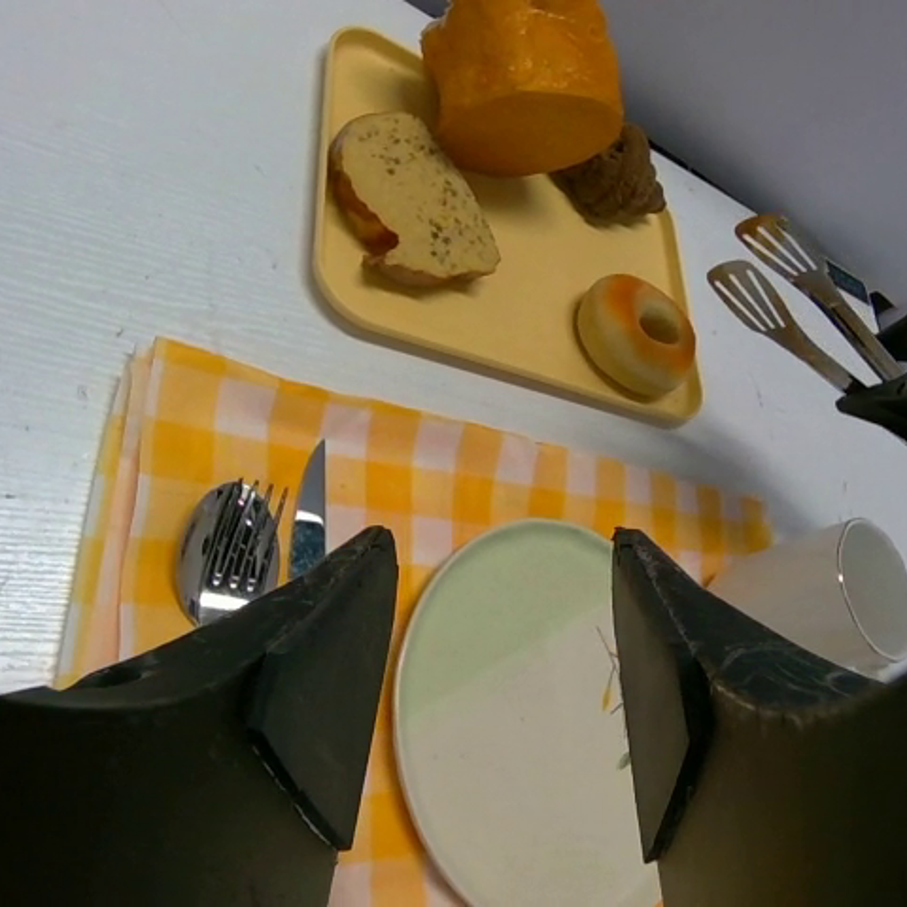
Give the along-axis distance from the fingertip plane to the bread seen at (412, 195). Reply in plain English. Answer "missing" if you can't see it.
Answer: Still 31 cm.
